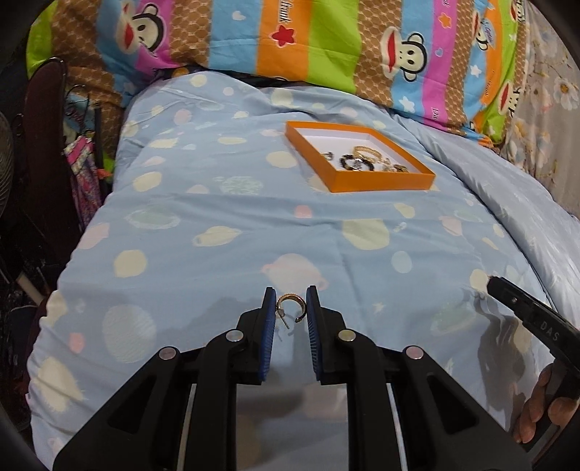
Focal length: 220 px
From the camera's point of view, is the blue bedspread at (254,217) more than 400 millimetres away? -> No
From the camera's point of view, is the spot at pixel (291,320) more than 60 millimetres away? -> Yes
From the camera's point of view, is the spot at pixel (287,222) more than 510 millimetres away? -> No
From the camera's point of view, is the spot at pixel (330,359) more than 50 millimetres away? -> Yes
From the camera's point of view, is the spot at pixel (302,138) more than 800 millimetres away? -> No
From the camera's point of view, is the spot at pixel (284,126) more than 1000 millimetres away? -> No
